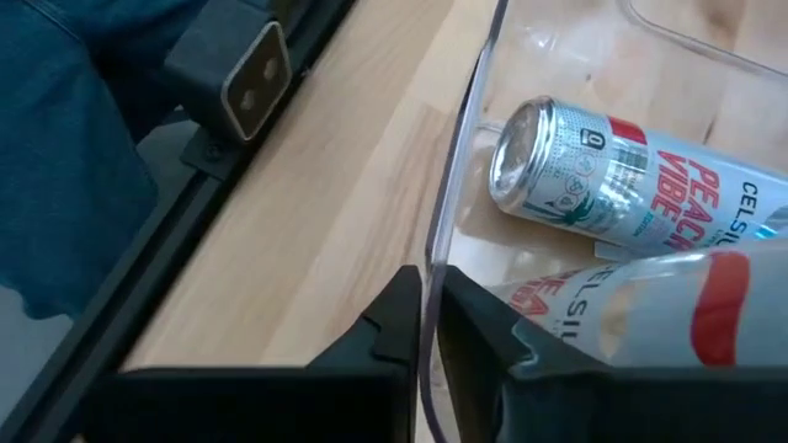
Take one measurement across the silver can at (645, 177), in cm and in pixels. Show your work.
True size ≈ 5.2 cm
Endpoints: (624, 246), (659, 133)
Size in pixels = √((659 - 624)² + (246 - 133)²) = 118 px
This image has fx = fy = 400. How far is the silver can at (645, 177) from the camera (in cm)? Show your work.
Depth = focal length × true size / size in pixels = 400 × 5.2 / 118 = 17.6 cm
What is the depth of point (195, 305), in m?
0.180
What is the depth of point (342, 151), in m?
0.208
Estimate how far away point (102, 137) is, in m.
0.430
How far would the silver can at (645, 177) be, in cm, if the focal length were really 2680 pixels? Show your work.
Depth = focal length × true size / size in pixels = 2680 × 5.2 / 118 = 118.1 cm
